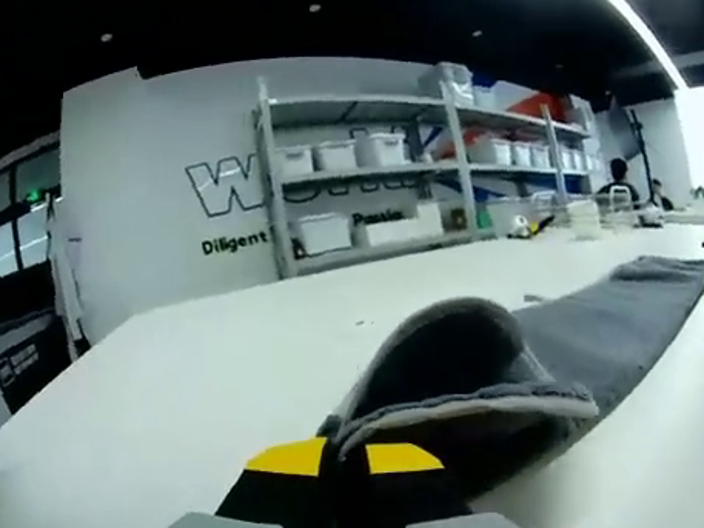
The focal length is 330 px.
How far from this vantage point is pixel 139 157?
6.887ft

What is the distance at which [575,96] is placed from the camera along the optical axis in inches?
148.94

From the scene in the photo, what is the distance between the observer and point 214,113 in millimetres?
2366

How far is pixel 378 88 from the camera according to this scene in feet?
9.567

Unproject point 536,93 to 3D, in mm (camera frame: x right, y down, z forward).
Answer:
(2729, -2589, 3807)

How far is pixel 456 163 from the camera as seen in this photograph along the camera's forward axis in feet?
8.034

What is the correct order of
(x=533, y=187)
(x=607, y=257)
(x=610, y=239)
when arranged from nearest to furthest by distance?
(x=607, y=257) < (x=610, y=239) < (x=533, y=187)

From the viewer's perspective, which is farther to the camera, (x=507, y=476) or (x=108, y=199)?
(x=108, y=199)

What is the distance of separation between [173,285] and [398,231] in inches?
70.86

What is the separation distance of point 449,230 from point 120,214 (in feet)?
9.212

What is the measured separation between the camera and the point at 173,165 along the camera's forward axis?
7.362ft

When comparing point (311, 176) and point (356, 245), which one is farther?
point (356, 245)

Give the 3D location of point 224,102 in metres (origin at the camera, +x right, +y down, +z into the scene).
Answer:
(-1.060, -1.397, 2.392)

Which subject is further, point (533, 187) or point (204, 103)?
point (533, 187)

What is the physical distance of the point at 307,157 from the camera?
7.218ft

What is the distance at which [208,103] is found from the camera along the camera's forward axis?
2.340m

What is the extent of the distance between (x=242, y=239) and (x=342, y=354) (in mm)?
2352

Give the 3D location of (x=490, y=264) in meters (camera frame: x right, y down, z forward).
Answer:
(0.309, -0.005, 0.686)

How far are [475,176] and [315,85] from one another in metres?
1.916

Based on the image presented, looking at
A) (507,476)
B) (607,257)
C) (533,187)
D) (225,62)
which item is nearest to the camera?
(507,476)

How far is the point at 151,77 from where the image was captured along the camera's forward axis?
7.028 ft

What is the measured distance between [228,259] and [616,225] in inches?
98.15

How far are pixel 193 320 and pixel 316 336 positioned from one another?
0.333 metres
